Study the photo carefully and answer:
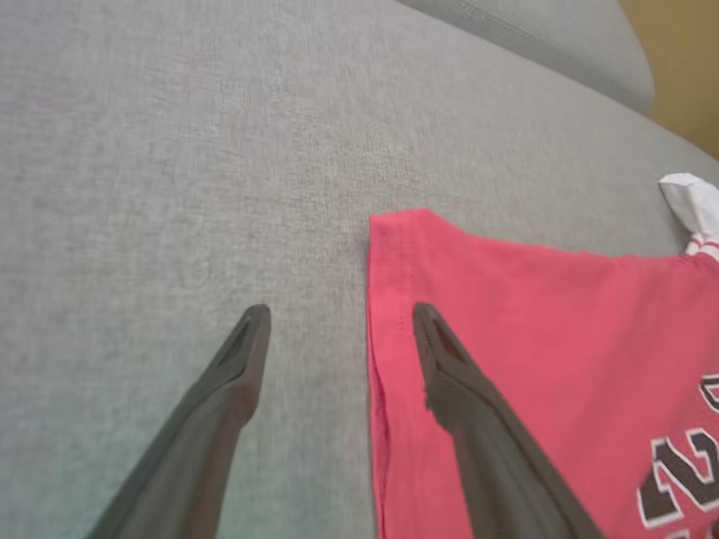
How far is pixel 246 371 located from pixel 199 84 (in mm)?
134

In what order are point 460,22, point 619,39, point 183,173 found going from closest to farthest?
point 183,173 → point 460,22 → point 619,39

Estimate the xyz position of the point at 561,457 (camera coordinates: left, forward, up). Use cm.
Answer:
(-8.3, 15.0, -7.8)

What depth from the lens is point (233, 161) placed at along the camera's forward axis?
0.479 feet

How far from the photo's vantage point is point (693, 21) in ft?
1.977

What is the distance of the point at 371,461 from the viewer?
0.409 ft

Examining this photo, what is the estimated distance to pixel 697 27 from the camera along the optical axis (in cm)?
59.9

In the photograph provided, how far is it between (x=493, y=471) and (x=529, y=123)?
0.864 ft

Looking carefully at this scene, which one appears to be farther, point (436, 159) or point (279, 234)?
point (436, 159)

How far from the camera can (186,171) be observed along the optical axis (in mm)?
135

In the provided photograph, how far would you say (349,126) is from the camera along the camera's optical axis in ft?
0.600

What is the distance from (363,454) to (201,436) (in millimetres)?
75

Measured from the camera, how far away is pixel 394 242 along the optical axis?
157 mm

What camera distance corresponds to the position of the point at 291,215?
14.7cm

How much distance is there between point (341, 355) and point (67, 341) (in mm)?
86

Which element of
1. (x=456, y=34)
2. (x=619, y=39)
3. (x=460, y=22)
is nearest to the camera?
(x=456, y=34)

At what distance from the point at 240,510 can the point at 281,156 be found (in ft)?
0.434

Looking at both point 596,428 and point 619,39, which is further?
point 619,39

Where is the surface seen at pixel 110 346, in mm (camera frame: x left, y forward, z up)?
(74, 103, -23)

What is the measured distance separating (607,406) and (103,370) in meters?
0.207

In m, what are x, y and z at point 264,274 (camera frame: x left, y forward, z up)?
(0.035, 0.132, -0.002)

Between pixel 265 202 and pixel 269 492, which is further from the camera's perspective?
pixel 265 202

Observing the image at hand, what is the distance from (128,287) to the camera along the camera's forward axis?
0.111m
